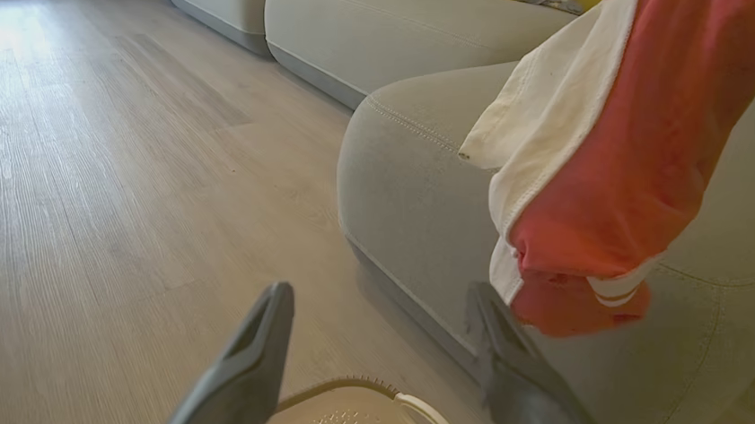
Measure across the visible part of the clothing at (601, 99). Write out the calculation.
Physical size ≈ 12.0 cm
Opposite edges: (523, 58), (716, 161)
Size in the image = √((716 - 523)² + (161 - 58)²) = 219 px
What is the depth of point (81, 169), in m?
1.033
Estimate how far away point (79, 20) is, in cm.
210.5
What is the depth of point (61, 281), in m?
0.749
